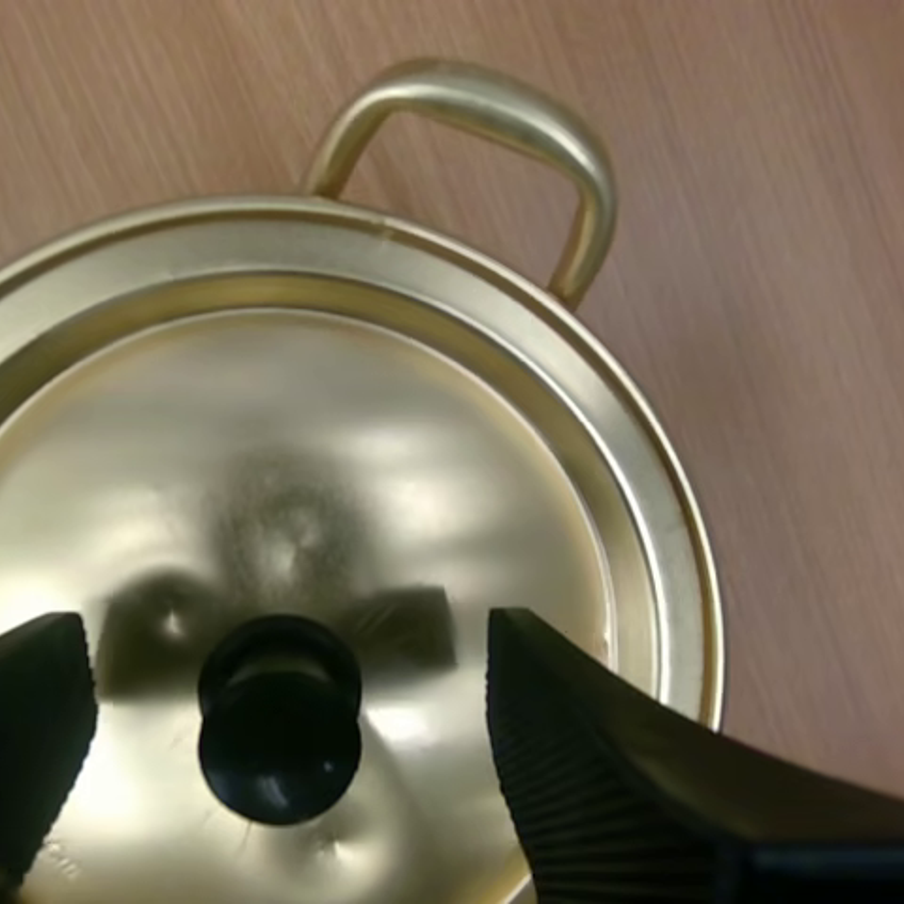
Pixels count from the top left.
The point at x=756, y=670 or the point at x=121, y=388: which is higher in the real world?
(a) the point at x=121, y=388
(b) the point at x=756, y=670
a

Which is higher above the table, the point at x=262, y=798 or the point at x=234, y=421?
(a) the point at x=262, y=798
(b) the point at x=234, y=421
a

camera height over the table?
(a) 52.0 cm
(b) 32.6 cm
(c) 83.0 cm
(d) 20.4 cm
d

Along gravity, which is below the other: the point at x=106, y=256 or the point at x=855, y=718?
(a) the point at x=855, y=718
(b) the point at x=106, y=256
a

